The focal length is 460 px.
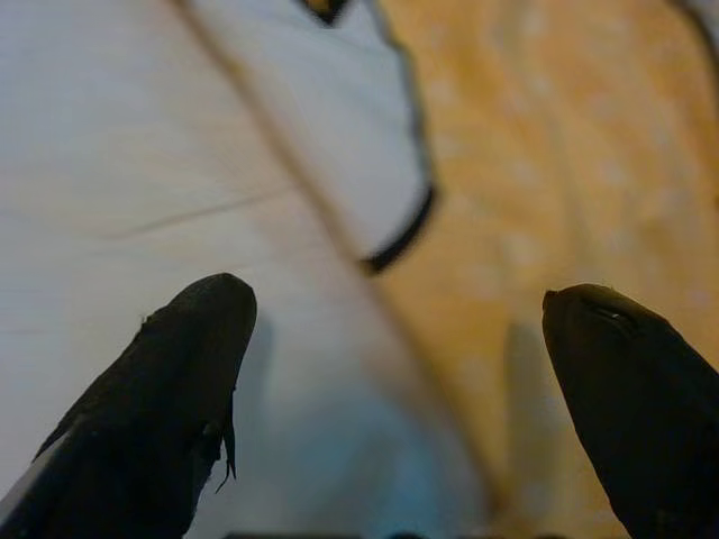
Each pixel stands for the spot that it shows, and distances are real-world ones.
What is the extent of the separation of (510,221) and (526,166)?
0.025 metres

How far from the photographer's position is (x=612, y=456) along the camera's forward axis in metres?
0.076

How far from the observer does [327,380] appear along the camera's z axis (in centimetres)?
14.0

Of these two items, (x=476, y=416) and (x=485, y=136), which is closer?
(x=476, y=416)

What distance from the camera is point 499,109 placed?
17.6 cm

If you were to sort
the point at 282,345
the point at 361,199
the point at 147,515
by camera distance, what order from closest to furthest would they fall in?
1. the point at 147,515
2. the point at 282,345
3. the point at 361,199

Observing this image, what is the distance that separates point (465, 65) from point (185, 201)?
0.387ft

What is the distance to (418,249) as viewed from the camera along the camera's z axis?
0.507ft

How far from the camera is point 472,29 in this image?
183mm

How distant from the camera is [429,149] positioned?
0.168m

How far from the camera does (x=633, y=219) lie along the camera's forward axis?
0.174 metres

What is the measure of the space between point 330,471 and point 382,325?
0.151 ft

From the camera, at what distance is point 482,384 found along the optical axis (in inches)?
5.64

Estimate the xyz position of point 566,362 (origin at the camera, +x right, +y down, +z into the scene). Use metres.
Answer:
(0.041, 0.019, 0.094)

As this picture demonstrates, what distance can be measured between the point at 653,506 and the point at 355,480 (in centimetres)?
8.5

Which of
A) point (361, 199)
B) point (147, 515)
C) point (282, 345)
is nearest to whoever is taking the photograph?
point (147, 515)

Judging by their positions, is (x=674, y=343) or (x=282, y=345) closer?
(x=674, y=343)

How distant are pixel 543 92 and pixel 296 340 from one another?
0.137 m

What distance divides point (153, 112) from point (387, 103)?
8.7cm

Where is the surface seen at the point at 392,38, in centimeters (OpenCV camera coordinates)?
(1.1, -9.2, 18.1)

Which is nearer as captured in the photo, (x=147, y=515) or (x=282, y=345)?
(x=147, y=515)

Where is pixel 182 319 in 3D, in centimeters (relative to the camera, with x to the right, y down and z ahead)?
(-3.1, 0.8, 7.8)

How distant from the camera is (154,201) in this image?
0.152m
